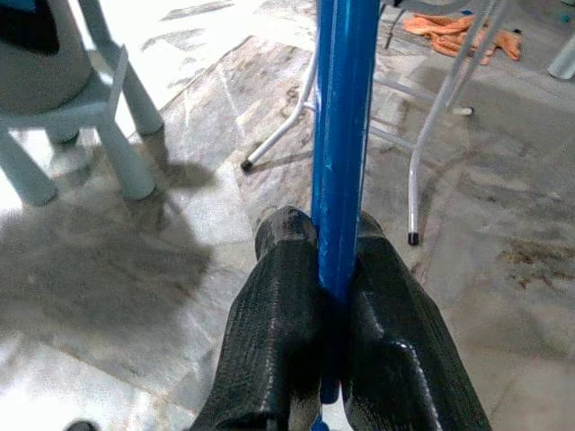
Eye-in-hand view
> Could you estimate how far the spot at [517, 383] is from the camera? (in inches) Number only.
30.1
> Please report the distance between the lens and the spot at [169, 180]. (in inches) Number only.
38.6
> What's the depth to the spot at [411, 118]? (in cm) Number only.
113.1
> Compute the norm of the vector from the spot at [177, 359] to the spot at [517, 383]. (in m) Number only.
0.714
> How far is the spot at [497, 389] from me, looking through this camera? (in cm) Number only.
75.5
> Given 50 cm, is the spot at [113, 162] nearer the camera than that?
no
